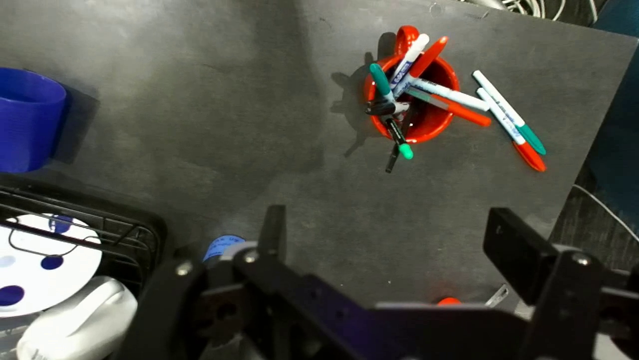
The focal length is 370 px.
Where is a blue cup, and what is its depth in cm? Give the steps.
Location: (30, 125)
Edges: (35, 73), (35, 169)
Span in the image = 169 - 73 = 96 px
Actual span ≈ 10.7 cm
Distance from the camera = focal length × actual span / span in the image = 370 × 10.7 / 96 = 41.2 cm
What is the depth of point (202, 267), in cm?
10.8
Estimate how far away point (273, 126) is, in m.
0.46
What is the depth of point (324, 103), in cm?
44.8
